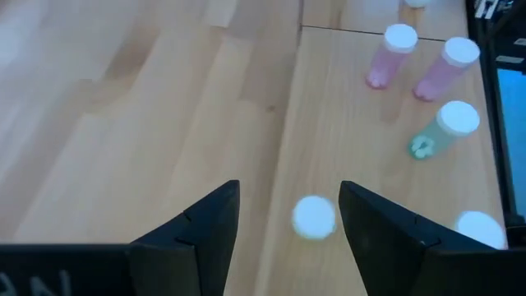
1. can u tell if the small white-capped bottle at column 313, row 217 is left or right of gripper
Right, that's it.
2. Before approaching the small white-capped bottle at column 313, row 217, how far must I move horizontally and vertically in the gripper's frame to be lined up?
You'd move 20 mm to the right and 42 mm down.
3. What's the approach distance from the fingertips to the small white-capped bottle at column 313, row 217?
47 mm ahead.
